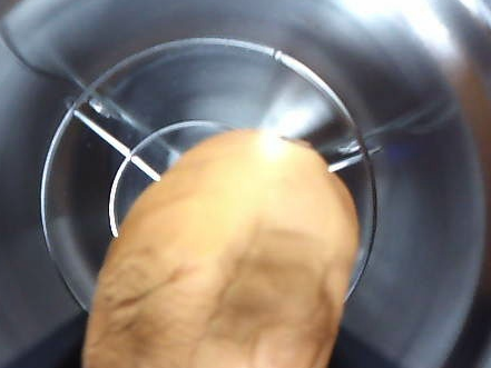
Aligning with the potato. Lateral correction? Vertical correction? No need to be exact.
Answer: right by 0 in; up by 1 in
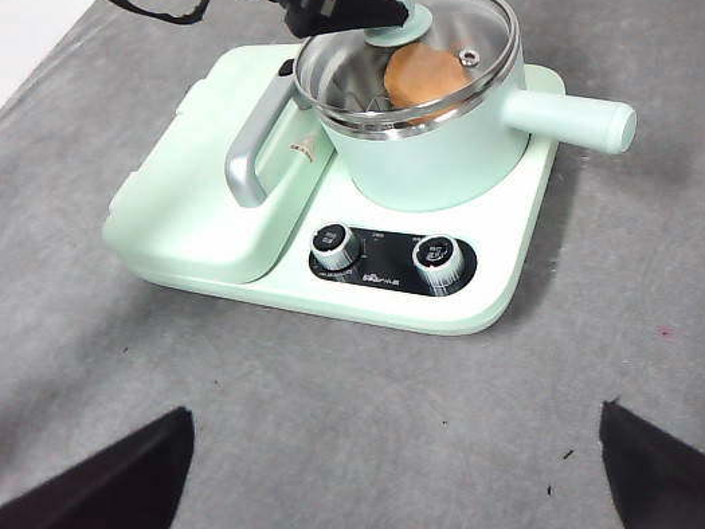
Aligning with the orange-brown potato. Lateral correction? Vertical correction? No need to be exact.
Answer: right by 1 in; up by 2 in
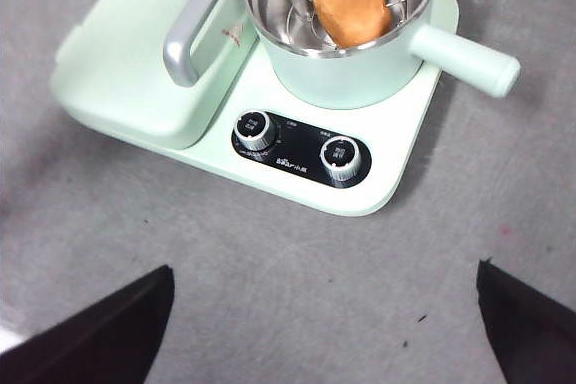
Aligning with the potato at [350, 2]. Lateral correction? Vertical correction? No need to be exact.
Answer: right by 1 in; up by 3 in
